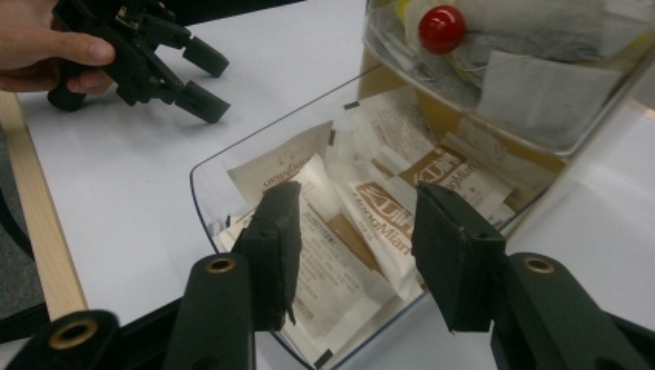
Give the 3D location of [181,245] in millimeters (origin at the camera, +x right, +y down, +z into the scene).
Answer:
(-93, 39, 215)

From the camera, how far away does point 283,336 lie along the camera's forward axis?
152 mm

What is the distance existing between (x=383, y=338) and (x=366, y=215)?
74 mm

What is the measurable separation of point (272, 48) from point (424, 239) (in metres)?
0.36

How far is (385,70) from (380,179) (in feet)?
0.24

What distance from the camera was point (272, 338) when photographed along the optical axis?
17.6 cm

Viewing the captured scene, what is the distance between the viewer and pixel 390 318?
145mm

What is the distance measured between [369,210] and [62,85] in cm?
28.5

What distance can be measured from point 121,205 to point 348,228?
0.17m

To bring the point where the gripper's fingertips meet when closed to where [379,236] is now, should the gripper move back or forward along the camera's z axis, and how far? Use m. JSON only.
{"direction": "forward", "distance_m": 0.037}

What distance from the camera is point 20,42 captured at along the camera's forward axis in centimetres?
23.3

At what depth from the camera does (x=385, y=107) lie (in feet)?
0.68

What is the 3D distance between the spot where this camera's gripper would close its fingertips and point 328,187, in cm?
6.0

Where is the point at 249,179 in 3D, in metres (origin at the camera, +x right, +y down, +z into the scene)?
(-0.044, -0.003, 0.193)

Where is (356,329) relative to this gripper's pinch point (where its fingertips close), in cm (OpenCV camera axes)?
(0.3, 5.4, 2.8)

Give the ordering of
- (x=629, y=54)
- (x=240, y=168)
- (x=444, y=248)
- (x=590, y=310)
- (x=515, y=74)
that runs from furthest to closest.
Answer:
(x=240, y=168), (x=515, y=74), (x=629, y=54), (x=444, y=248), (x=590, y=310)

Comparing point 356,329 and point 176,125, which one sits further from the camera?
point 176,125

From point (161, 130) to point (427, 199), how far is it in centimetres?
26.3

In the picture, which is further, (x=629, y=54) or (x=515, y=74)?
(x=515, y=74)

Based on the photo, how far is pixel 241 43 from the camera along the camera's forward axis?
1.294 ft

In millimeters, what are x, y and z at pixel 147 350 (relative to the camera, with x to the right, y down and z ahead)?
(-34, 31, 62)

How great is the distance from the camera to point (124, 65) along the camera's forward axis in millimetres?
245

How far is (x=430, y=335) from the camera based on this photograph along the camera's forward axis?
183mm

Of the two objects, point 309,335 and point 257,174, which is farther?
point 257,174

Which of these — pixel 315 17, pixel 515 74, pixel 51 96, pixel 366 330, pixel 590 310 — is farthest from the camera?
pixel 315 17

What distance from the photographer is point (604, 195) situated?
26.4 centimetres

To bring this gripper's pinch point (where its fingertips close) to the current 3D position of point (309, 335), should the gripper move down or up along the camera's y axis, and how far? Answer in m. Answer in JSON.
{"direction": "down", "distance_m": 0.059}
